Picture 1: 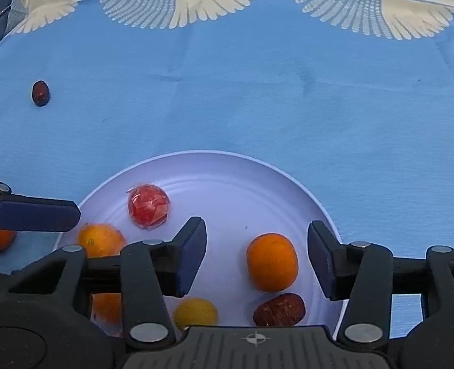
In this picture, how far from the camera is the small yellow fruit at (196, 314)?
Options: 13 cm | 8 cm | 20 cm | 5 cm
20 cm
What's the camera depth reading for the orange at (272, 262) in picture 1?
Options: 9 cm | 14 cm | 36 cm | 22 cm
22 cm
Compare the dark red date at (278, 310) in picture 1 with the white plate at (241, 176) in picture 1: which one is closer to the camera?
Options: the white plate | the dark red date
the dark red date
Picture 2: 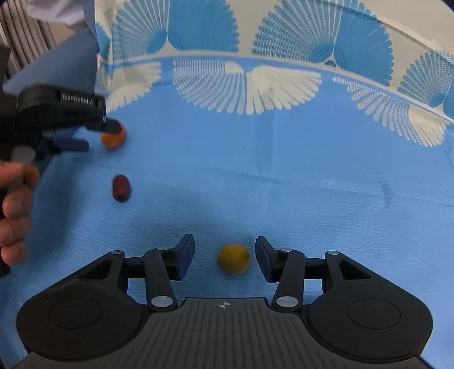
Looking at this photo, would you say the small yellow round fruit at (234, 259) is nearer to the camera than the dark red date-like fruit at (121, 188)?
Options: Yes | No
Yes
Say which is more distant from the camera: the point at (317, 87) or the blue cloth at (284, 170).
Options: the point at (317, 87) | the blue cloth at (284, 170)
the point at (317, 87)
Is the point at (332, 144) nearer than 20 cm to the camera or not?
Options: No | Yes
No
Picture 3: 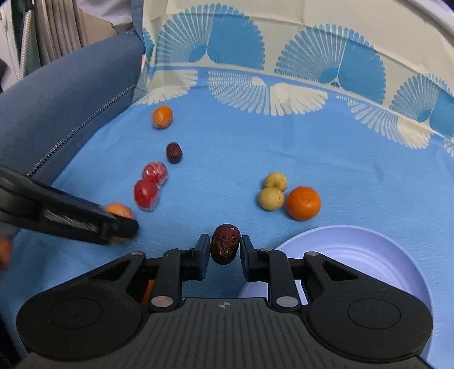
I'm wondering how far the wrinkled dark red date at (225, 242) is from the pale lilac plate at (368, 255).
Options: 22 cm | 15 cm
15 cm
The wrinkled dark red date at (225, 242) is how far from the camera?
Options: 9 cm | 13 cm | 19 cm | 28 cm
13 cm
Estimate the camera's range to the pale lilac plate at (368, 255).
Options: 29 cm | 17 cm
17 cm
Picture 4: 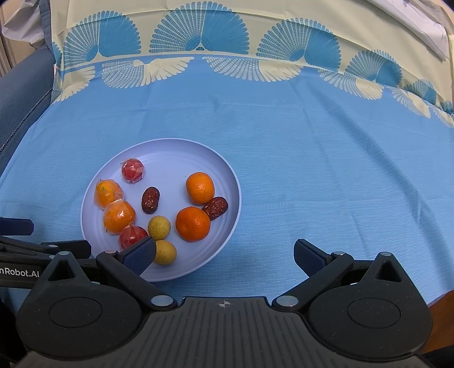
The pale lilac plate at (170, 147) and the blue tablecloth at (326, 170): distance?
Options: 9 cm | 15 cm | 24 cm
24 cm
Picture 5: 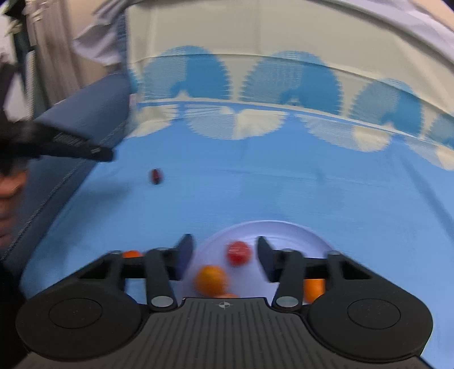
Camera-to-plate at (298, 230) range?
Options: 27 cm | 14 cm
27 cm
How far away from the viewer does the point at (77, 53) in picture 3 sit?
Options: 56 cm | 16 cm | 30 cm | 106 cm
30 cm
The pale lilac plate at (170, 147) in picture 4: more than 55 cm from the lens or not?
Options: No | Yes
No
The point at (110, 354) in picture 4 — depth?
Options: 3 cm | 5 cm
3 cm
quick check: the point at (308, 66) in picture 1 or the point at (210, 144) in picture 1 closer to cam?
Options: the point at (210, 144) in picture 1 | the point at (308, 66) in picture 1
the point at (210, 144) in picture 1
